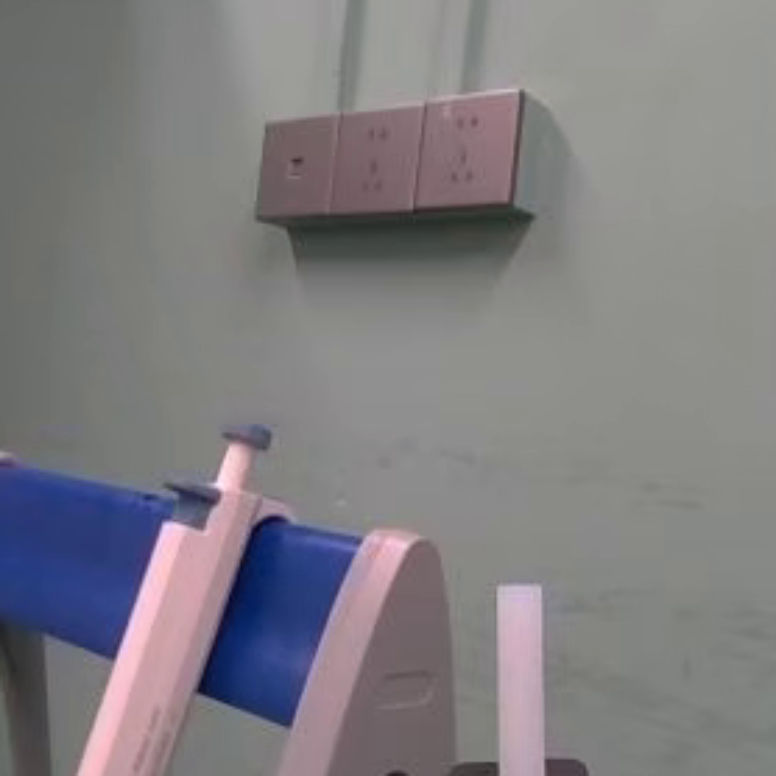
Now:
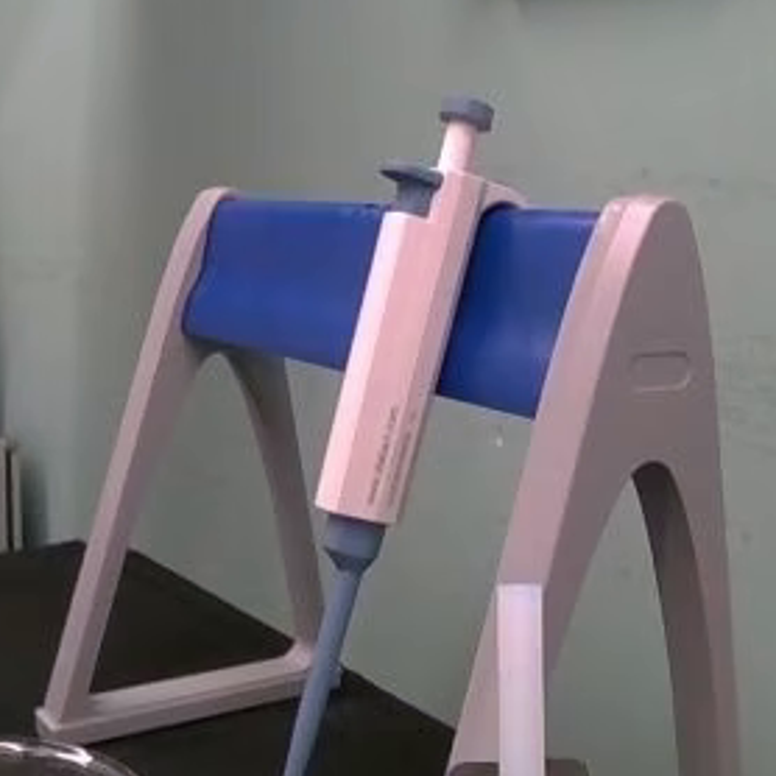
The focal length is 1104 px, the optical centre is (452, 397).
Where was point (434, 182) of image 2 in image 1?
[212, 498]
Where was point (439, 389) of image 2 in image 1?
[201, 689]
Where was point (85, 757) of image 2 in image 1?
out of view
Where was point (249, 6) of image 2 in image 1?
[36, 236]
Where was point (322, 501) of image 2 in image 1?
out of view
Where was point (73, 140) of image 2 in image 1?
out of view
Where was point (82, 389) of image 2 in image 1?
out of view
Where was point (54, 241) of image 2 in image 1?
out of view
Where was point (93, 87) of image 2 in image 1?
out of view
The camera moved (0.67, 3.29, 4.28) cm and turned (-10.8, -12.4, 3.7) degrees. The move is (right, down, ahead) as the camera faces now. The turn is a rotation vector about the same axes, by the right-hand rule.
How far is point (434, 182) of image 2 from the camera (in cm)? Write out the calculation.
Same point in image 1: (212, 498)
Lens distortion: small
With the camera's turn undone = (212, 498) rotated by (10.8, 12.4, -3.7) degrees = (455, 296)
Shift in y = 296 - 182 = 114 px
Pixels from centre = 296 - 397 = -101 px
Depth = (focal length * move down - pixels from centre * move ahead) / shift = (1104 * 3.29 - (-101) * 4.28) / 114 = (3632.16 - (-432.28)) / 114 = 4064.44 / 114 = 35.7 cm
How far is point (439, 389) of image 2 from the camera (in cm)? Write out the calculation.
Same point in image 1: (201, 689)
Lens distortion: small
With the camera's turn undone = (201, 689) rotated by (10.8, 12.4, -3.7) degrees = (460, 477)
Shift in y = 477 - 389 = 88 px
Pixels from centre = 477 - 397 = 80 px
Depth = (focal length * move down - pixels from centre * move ahead) / shift = (1104 * 3.29 - 80 * 4.28) / 88 = (3632.16 - 342.4) / 88 = 3289.76 / 88 = 37.4 cm
